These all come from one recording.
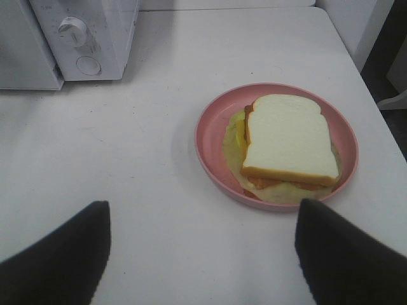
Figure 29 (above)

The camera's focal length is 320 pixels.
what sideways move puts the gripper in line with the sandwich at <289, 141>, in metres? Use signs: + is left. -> -0.109
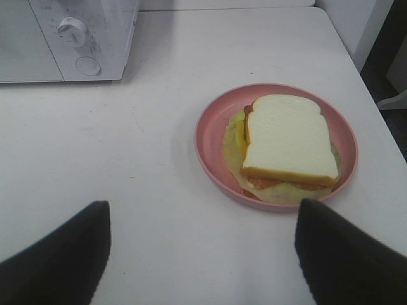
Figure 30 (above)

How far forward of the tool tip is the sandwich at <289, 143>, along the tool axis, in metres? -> 0.252
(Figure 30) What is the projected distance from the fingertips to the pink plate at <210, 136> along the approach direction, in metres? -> 0.314
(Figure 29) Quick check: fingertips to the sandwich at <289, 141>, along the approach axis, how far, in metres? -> 0.253
